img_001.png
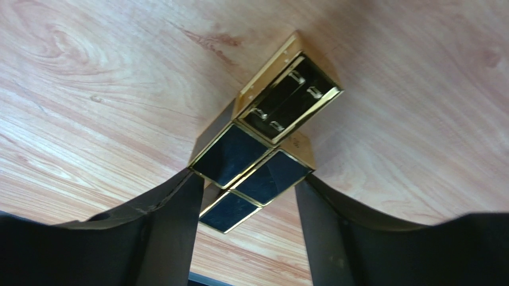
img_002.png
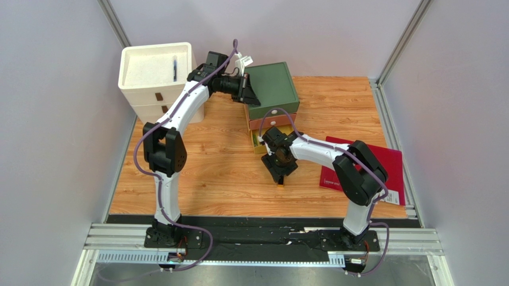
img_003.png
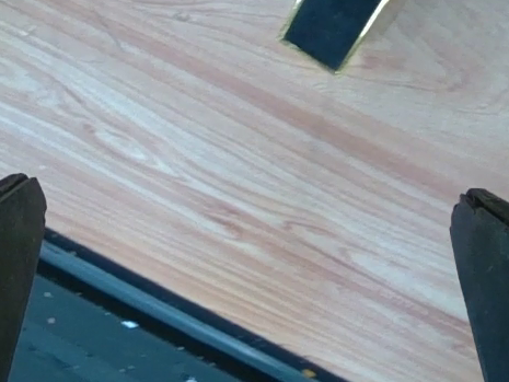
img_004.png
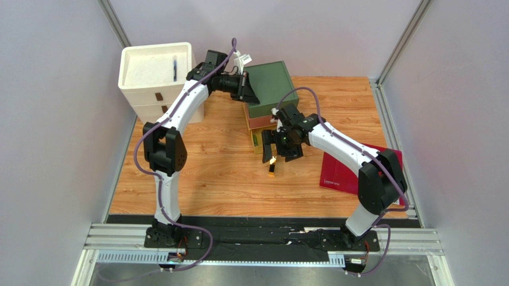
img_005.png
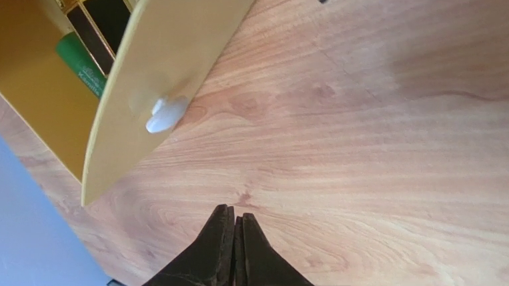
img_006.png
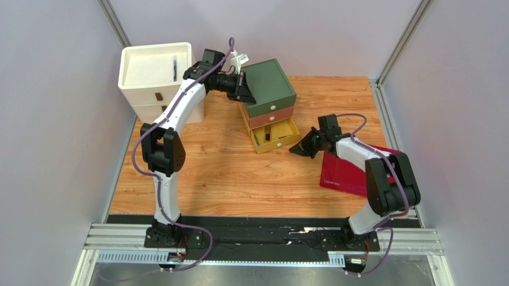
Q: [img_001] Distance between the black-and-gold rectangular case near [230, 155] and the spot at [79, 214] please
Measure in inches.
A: 6.1 inches
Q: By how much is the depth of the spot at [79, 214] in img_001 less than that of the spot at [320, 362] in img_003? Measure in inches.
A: 5.7 inches
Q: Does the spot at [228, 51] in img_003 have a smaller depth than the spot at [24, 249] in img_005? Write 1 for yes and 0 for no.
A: 1
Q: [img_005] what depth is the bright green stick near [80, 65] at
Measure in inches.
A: 10.0 inches
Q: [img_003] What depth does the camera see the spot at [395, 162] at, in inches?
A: 9.8 inches
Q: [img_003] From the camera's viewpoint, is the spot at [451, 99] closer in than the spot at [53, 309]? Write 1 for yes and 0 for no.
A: 1
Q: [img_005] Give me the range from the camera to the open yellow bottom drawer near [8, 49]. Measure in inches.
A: 9.6 inches
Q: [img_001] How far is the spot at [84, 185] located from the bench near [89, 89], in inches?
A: 3.1 inches
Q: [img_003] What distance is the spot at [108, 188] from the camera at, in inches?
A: 12.4 inches
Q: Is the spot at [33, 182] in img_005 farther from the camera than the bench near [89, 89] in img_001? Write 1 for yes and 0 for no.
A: 1
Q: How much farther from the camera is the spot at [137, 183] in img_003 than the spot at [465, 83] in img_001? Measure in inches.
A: 7.7 inches
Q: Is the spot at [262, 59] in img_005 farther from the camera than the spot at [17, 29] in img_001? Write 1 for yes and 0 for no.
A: 1
